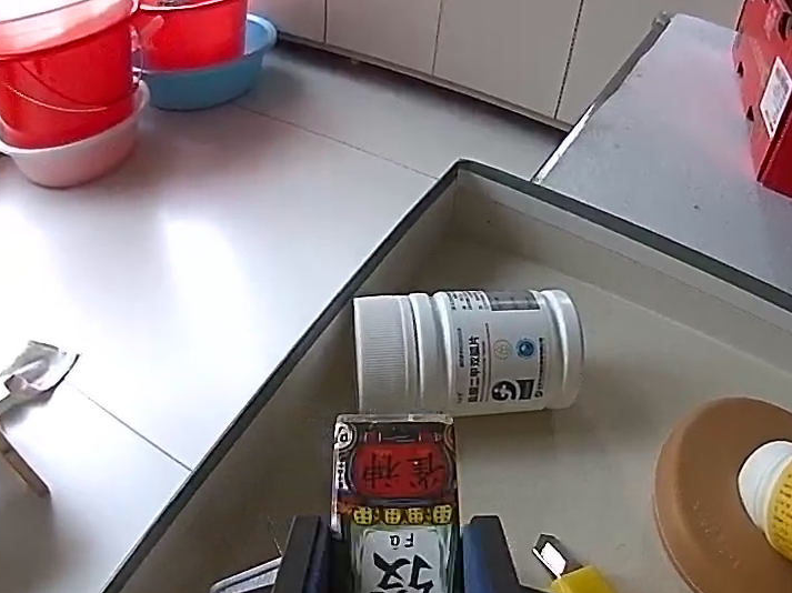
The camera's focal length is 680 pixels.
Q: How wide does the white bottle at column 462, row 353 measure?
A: 3.7 cm
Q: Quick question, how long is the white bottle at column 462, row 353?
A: 6.7 cm
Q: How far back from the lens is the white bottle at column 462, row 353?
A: 19.6 cm
